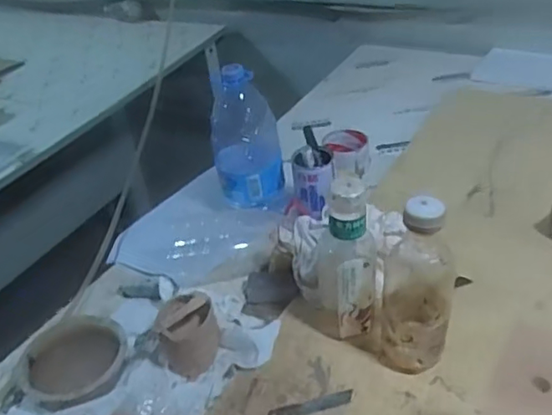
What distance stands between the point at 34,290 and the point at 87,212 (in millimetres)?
289

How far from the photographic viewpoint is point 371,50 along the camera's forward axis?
1.442 metres

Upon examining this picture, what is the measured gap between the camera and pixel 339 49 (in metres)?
1.550

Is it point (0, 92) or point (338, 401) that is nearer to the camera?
point (338, 401)

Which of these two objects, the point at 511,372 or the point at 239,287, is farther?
the point at 239,287

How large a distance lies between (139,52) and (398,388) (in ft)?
4.026

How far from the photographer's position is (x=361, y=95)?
4.169 feet

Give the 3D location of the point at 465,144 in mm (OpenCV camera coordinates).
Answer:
(336, -112, 1050)

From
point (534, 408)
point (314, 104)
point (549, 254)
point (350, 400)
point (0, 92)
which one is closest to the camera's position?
point (534, 408)

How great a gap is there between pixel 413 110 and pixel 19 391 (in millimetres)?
881

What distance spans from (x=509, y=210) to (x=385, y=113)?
1.299ft

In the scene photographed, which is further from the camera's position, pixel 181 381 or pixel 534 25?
pixel 534 25

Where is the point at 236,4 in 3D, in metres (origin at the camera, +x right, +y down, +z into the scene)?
(-0.109, -0.556, 1.620)

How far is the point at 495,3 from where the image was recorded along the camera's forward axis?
134.0cm

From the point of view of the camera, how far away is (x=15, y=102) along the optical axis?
140.2cm

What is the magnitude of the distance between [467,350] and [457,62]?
0.839 meters

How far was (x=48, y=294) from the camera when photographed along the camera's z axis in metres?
1.883

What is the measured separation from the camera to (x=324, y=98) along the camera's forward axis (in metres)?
1.265

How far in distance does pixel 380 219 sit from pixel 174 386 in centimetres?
33.0

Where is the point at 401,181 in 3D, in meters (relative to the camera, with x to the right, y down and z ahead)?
(0.203, -0.041, 0.961)

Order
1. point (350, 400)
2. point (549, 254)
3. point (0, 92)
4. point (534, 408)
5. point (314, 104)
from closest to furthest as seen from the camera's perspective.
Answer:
point (534, 408)
point (350, 400)
point (549, 254)
point (314, 104)
point (0, 92)

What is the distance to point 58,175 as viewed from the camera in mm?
1708

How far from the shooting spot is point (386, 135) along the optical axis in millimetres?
1150
